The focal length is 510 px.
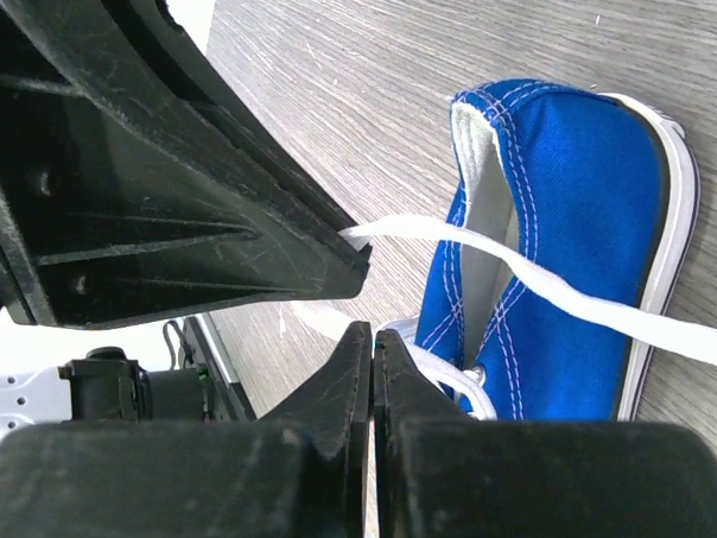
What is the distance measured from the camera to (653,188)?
0.146m

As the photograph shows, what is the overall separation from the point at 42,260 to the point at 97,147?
27mm

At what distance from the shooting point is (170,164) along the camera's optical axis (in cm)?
11.2

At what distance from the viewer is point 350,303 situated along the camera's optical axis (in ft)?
1.088

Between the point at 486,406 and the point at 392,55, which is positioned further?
the point at 392,55

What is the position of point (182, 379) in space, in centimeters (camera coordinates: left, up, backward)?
(17.4, -11.0, -51.5)

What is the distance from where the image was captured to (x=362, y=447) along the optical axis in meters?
0.072

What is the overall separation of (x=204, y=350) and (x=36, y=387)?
158 millimetres

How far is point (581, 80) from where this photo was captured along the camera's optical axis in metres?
0.198

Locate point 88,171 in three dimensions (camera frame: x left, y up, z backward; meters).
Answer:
(0.057, 0.021, -0.112)

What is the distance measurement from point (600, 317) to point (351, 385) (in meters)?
0.086

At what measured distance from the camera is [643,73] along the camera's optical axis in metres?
0.177

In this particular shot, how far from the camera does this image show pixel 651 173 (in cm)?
14.6

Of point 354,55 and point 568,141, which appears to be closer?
point 568,141

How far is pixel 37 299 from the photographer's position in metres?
0.118

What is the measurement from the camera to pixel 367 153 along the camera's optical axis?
0.318 meters

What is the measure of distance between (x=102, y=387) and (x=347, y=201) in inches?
11.24

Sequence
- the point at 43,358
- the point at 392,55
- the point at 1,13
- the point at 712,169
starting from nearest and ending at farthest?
1. the point at 1,13
2. the point at 712,169
3. the point at 392,55
4. the point at 43,358

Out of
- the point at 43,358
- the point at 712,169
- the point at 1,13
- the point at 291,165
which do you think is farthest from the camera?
the point at 43,358

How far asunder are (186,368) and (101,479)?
21.02 inches

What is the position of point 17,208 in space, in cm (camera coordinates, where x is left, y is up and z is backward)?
(6.6, 1.2, -10.2)

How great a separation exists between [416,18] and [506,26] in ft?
0.225

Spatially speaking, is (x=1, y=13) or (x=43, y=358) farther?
(x=43, y=358)
